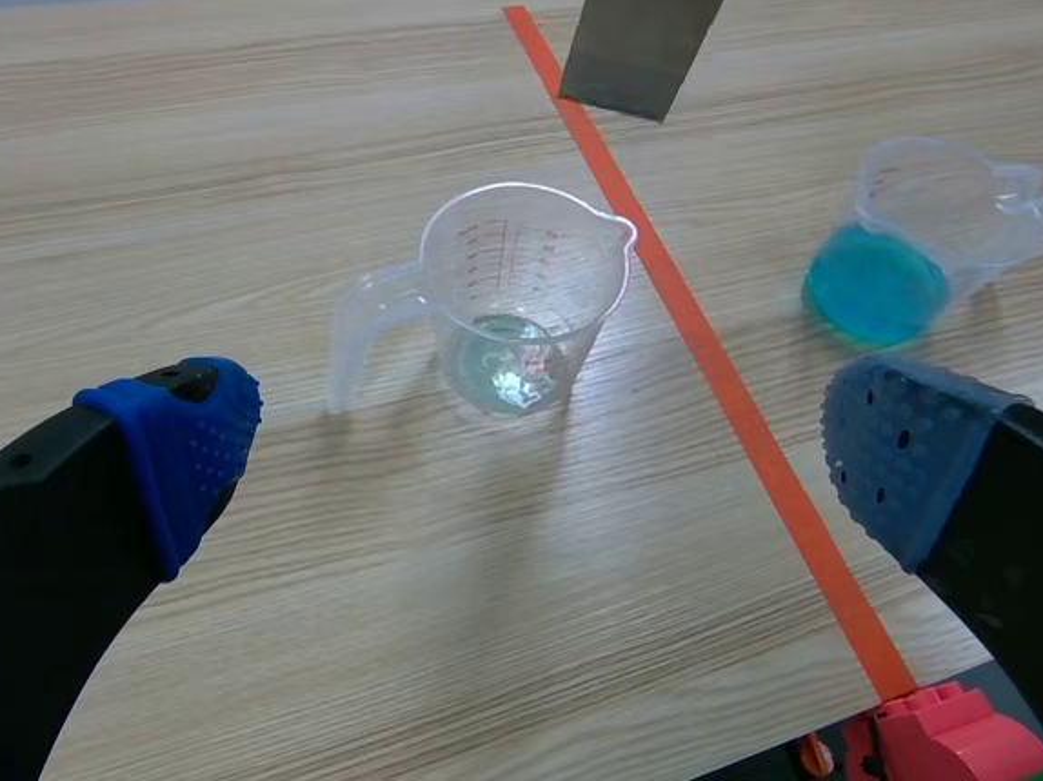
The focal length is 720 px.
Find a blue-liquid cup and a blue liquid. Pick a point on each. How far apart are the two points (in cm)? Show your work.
Blue-liquid cup: pixel (942, 218), depth ≈ 41.8 cm
Blue liquid: pixel (876, 289), depth ≈ 38.7 cm
Difference in the image plane ≈ 7.2 cm
Depth difference = 41.8 - 38.7 = 3.1 cm
Straight-line distance = sqrt(difference in the image plane^2 + depth difference^2) = sqrt(7.2^2 + 3.1^2) = 7.8 cm
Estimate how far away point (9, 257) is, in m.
0.402
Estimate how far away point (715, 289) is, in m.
0.433
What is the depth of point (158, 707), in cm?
29.0
